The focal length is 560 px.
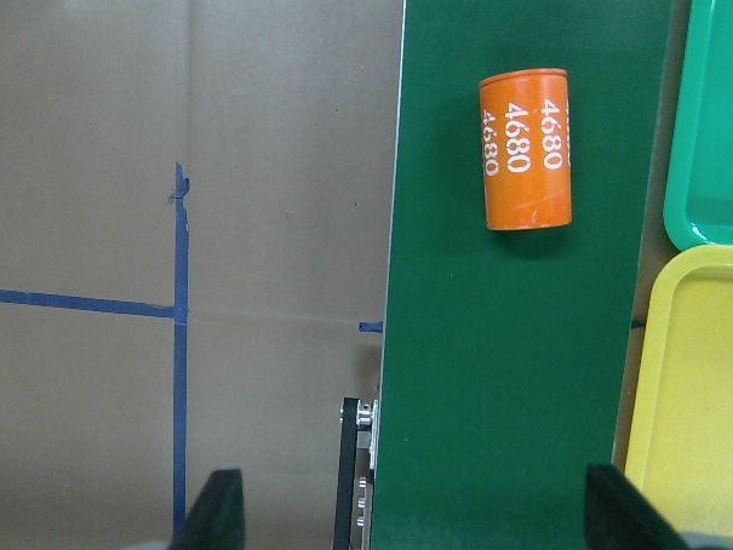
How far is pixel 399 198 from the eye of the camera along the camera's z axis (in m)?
0.334

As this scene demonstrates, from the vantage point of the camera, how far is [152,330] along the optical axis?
0.437m

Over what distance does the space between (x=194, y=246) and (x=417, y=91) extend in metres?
0.207

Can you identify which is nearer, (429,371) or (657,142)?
(429,371)

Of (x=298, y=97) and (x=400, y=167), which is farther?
(x=298, y=97)

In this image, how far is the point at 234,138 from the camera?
1.342ft

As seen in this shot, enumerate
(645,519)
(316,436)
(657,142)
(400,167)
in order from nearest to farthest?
(645,519) → (400,167) → (657,142) → (316,436)

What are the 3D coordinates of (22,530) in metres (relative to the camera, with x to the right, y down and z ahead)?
(-0.291, 0.216, 0.475)

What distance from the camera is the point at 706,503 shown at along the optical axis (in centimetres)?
42.2

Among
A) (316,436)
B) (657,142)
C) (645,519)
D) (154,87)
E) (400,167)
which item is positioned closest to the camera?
(645,519)

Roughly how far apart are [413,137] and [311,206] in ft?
0.369

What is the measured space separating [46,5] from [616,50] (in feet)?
1.277

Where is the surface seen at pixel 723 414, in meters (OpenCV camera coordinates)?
(0.265, 0.104, 0.410)

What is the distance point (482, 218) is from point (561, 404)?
12.7 cm

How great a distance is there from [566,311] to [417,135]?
14.0cm

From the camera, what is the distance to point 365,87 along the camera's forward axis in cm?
39.6

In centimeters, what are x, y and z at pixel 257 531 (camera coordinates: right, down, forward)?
(-8.9, 20.9, 45.8)

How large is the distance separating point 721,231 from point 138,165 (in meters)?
0.421

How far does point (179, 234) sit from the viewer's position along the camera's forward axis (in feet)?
1.390

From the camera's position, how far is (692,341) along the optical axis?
1.322 ft

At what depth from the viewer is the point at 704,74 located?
14.72 inches

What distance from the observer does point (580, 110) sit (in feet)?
1.047

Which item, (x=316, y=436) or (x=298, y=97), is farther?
(x=316, y=436)
